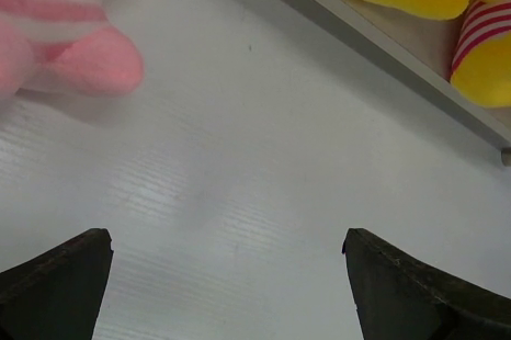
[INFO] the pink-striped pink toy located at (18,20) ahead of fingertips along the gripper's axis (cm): 9.6
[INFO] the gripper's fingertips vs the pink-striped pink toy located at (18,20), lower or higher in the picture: lower
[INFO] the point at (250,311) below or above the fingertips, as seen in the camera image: below
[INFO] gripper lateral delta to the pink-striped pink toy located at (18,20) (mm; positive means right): -94
